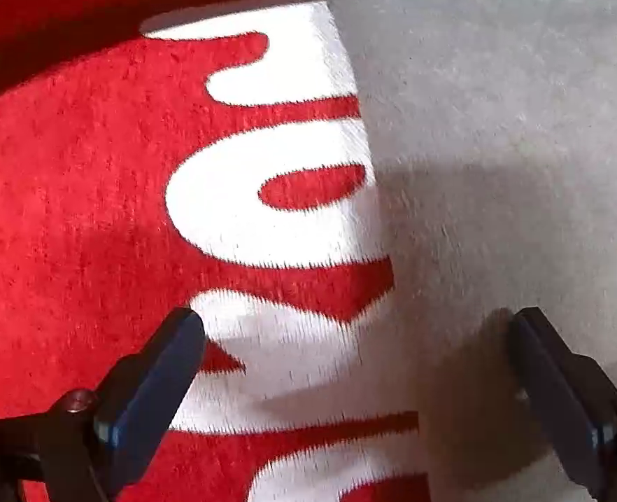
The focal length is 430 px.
Is it the spot at pixel (202, 21) or the spot at pixel (575, 438) that's closer to the camera? Tell me briefly.
=> The spot at pixel (575, 438).
Ranking the spot at pixel (576, 364) and the spot at pixel (529, 332) by distance from the camera, which comes out farther? Tell me briefly.
=> The spot at pixel (529, 332).
How far from the spot at pixel (202, 21) is the spot at pixel (576, 364)? A rough figure will do. Tell me briefly.
=> Around 23 cm, point to point.
How much distance lies between the spot at pixel (575, 438) and the spot at pixel (529, 332), point to point? A rough figure will do. Tell me briefly.
=> Roughly 4 cm in a straight line.
Is the spot at pixel (98, 407) nearer than 6.2 cm to the camera or not? True or false?
=> False
distance camera the spot at pixel (576, 186)
A rough figure will do. Tell me briefly.
=> Its depth is about 14 cm.
need distance the spot at pixel (98, 407) to the spot at pixel (614, 351)
A rough figure will do. Tell me briefly.
=> The distance is about 15 cm.
Compute the depth of the spot at pixel (614, 351) in camera coordinates. A rough figure will do. Tell me briefly.
=> The camera is 12 cm from the spot at pixel (614, 351).
